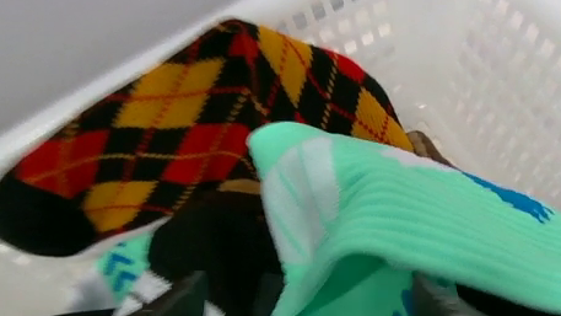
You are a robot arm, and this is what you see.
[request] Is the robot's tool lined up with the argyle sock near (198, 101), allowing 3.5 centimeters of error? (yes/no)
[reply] no
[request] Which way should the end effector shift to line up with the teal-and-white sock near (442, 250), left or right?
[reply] right
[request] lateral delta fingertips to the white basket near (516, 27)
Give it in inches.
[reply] right by 3.8 inches
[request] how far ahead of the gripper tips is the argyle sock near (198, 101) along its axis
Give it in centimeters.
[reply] 11.3 centimeters
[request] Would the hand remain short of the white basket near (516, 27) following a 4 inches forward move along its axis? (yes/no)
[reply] yes
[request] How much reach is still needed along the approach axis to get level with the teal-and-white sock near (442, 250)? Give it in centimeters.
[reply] 0.6 centimeters
